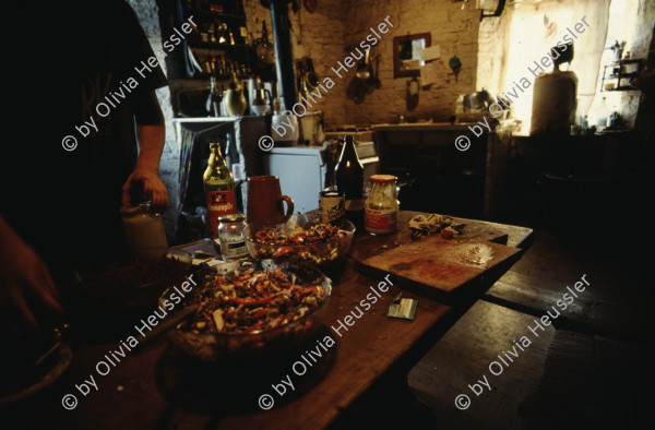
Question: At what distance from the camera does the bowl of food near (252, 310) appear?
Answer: about 64.2 cm

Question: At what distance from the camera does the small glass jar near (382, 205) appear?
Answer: about 109.2 cm

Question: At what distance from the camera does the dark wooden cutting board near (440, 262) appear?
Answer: about 88.1 cm

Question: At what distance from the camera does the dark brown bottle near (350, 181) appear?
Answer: about 118.8 cm

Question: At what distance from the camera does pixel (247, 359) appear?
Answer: about 57.8 cm

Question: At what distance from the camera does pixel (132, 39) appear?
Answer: about 113.4 cm

